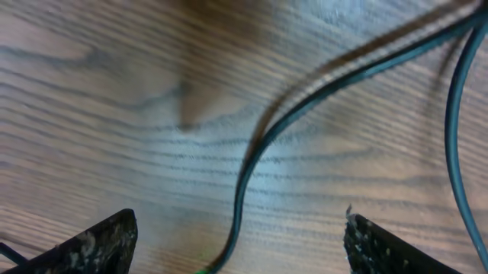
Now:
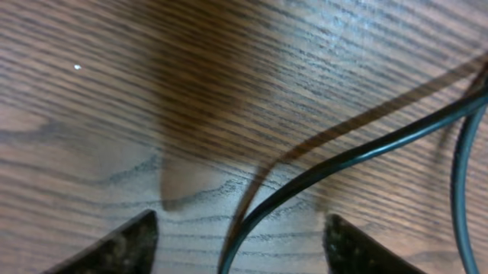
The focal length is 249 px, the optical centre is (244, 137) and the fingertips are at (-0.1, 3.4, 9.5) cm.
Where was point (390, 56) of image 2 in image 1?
out of view
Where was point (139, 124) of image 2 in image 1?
[170, 52]
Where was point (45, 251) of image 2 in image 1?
[91, 169]
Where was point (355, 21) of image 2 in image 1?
out of view
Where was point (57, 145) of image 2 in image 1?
[101, 73]
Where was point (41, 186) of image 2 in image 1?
[87, 110]
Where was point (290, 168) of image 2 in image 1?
[302, 95]
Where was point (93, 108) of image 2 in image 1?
[131, 37]
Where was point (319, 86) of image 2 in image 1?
[331, 15]
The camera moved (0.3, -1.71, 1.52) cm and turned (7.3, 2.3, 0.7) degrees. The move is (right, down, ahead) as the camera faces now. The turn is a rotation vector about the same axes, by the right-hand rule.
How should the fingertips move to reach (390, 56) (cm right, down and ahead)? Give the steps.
Same point in image 1: out of view, so can't triangulate
Estimated depth ≈ 8.0 cm
Right of the camera = (x - centre x) · depth / focal length = (390 - 244) · 8.0 / 249 = 4.7 cm
Down from the camera = (y - centre y) · depth / focal length = (56 - 137) · 8.0 / 249 = -2.6 cm
From the fingertips = (right, down, depth) - fingertips = (4.7, -2.6, 8.0) - (-0.1, 3.4, 9.5) = (4.8, -6.0, -1.5) cm
Would the fingertips close on that exact spot? no
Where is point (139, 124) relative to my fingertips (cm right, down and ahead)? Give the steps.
Same point in image 1: (170, 52)
Lens distortion: small
Corrected for the turn = (170, 52) rotated by (-7.3, -2.3, -0.7) degrees = (161, 86)
Shift in y = 86 - 124 = -38 px
Pixels from centre = 86 - 137 = -51 px
Depth = (focal length · move down - pixels from centre · move ahead) / shift = (249 · (-1.71) - (-51) · 1.52) / (-38) = (-425.79 - (-77.52)) / (-38) = -348.27 / (-38) = 9.2 cm
Right of the camera = (x - centre x) · depth / focal length = (139 - 244) · 9.2 / 249 = -3.9 cm
Down from the camera = (y - centre y) · depth / focal length = (124 - 137) · 9.2 / 249 = -0.5 cm
From the fingertips = (right, down, depth) - fingertips = (-3.9, -0.5, 9.2) - (-0.1, 3.4, 9.5) = (-3.8, -3.9, -0.3) cm
Would the fingertips close on that exact spot? no
